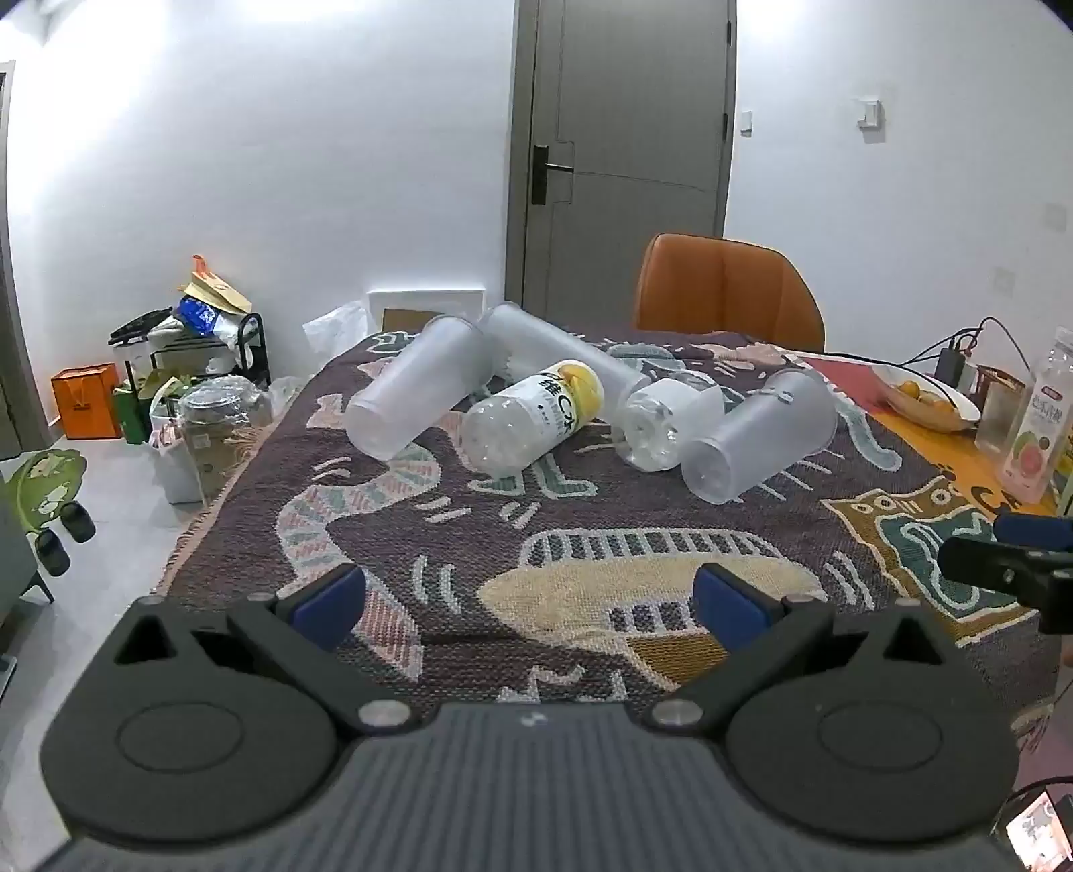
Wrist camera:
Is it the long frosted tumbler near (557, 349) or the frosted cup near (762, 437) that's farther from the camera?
the long frosted tumbler

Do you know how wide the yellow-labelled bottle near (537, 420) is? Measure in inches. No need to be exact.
roughly 2 inches

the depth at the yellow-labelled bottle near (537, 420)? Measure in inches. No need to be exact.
roughly 14 inches

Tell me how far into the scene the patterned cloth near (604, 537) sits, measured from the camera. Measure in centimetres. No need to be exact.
roughly 32 centimetres

